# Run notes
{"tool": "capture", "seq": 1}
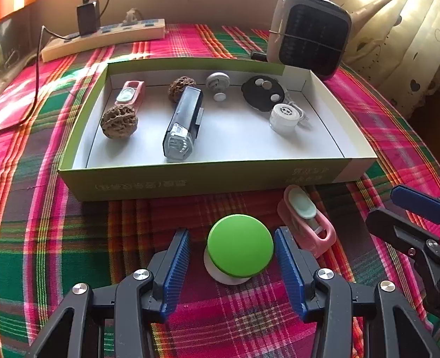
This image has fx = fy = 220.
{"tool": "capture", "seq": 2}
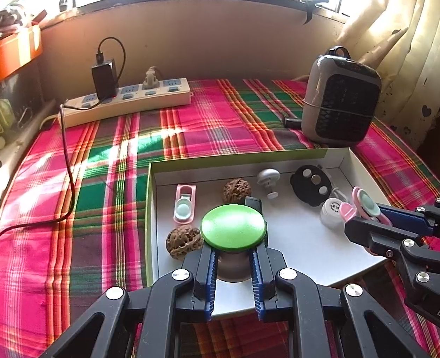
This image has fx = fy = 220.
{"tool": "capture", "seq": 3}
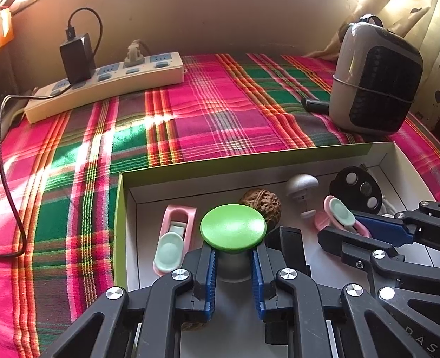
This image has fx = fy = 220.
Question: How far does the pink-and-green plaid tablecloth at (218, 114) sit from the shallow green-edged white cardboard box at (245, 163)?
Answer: 4.2 inches.

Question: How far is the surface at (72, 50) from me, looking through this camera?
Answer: 7.9 inches.

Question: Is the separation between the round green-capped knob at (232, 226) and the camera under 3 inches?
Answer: Nope.

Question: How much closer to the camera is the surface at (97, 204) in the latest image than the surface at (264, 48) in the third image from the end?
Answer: 8.2 inches.

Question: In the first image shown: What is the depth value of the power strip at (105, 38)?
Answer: 11.5 inches.

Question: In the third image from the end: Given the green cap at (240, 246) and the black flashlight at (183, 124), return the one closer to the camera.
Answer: The green cap.

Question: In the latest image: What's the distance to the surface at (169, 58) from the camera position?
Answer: 11.0 inches.

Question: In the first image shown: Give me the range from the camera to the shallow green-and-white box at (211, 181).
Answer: 5.4 inches.

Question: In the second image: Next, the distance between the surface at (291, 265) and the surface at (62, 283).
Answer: 8.4 inches.

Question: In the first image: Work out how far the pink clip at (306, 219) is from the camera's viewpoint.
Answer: 5.1 inches.

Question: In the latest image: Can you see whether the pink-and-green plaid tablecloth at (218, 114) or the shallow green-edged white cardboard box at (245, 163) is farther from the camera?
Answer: The pink-and-green plaid tablecloth.

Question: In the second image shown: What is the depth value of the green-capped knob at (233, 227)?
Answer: 4.2 inches.

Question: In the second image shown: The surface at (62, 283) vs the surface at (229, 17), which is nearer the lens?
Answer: The surface at (62, 283).

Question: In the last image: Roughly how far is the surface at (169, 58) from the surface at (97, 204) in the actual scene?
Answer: 9.3 inches.

